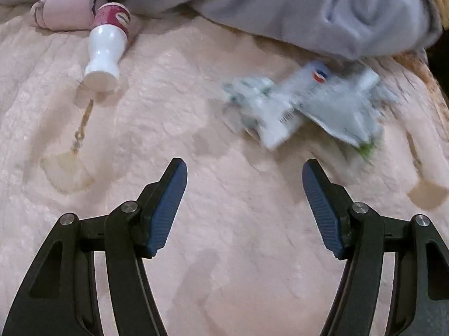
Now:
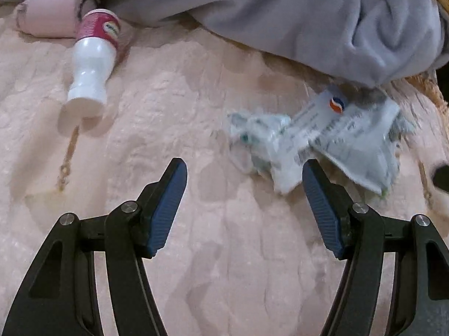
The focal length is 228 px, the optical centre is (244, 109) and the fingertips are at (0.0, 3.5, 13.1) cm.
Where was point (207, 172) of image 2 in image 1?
[203, 133]
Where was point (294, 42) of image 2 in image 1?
[280, 24]
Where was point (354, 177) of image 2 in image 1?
[332, 132]
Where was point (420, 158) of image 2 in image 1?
[407, 129]
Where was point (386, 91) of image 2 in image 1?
[369, 65]
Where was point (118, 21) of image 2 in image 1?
[128, 13]
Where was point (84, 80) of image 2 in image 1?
[100, 58]
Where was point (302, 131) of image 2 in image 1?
[286, 96]
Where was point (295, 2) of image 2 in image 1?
out of view
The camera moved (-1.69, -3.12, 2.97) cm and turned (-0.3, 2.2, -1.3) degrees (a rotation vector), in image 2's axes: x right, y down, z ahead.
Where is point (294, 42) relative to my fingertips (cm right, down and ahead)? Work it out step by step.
Same point in image 1: (280, 24)
Lens distortion: small
Without the rotation = (280, 24) rotated by (0.3, -2.2, 1.3) degrees = (273, 24)
Disparity in x = 273 - 294 = -21 px
Pixels from centre = 273 - 244 = 29 px
Depth = (focal length · move right - pixels from centre · move ahead) / disparity = (228 · (-1.69) - 29 · 2.97) / (-21) = (-385.32 - 86.13) / (-21) = -471.45 / (-21) = 22.4 cm
Right of the camera ≈ 5.2 cm
Down from the camera ≈ -6.9 cm
From the fingertips = (right, down, depth) - fingertips = (5.2, -6.9, 22.4) - (0.0, 3.5, 13.1) = (5.2, -10.4, 9.3) cm
Between the fingers? no
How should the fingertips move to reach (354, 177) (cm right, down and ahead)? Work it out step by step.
Same point in image 1: (332, 132)
Lens distortion: too large to triangulate
Depth ≈ 14.9 cm
Right of the camera ≈ 8.2 cm
Down from the camera ≈ 5.1 cm
From the fingertips = (right, down, depth) - fingertips = (8.2, 5.1, 14.9) - (0.0, 3.5, 13.1) = (8.2, 1.6, 1.8) cm
Between the fingers? no
